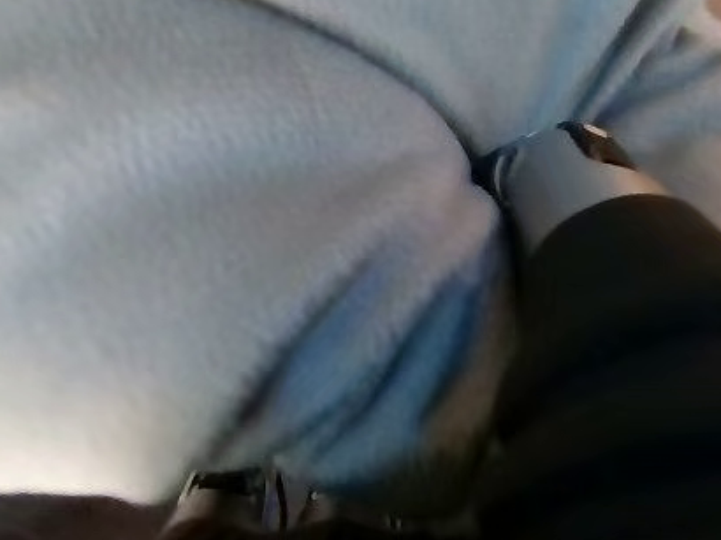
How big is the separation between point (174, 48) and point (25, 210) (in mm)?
23

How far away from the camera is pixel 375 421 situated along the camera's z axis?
6.6 centimetres

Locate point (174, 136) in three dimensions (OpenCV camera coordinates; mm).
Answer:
(-20, -14, 58)

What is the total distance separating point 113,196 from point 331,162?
0.024m

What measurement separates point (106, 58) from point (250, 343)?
0.110ft

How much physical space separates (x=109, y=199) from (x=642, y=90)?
0.088 m

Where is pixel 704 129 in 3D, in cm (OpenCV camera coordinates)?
(6.2, -2.5, 9.1)

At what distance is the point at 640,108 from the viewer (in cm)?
9.1

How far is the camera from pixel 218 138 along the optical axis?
0.059 meters

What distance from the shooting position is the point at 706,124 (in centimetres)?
9.1

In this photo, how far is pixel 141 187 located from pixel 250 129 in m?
0.013

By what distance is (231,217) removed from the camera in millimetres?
61

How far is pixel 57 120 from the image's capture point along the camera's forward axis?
0.183 feet

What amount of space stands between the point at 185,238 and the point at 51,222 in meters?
0.013

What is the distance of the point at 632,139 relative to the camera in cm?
9.0

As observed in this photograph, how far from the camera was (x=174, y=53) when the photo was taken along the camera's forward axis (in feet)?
0.191

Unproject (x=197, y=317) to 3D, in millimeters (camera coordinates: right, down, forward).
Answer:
(-18, 5, 61)

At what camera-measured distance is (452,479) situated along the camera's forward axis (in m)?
0.065
